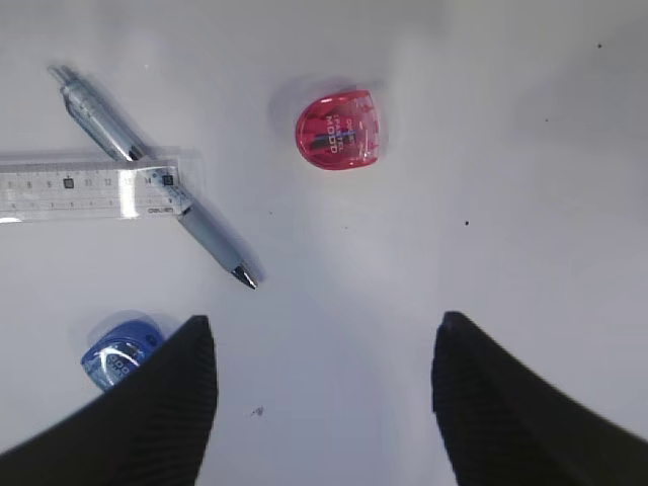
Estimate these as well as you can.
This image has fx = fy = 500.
the glossy pink translucent pencil sharpener at (336, 134) horizontal side vs hand:
Right
left-right and up-down from the tool axis to the blue pencil sharpener at (129, 344):
4 inches to the left / 4 inches down
Own-frame vertical end effector shift toward the glossy pink translucent pencil sharpener at (336, 134):
Up
